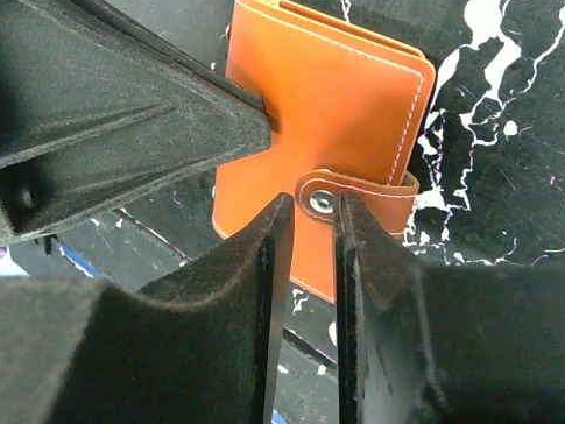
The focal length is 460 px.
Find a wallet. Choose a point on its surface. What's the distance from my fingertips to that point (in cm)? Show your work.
Where the fingertips would meet: at (312, 200), depth: about 14.9 cm
Wallet: at (343, 89), depth: about 14.6 cm
Forward = object depth - fingertip depth = 14.6 - 14.9 = -0.3 cm
Right of the fingertips: about 1.0 cm
Down from the fingertips: about -3.6 cm
Straight-line distance = sqrt(forward^2 + right^2 + down^2) = sqrt((-0.3)^2 + 1.0^2 + (-3.6)^2) = 3.7 cm
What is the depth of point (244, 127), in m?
0.149
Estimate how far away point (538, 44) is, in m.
0.130
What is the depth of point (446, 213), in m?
0.163
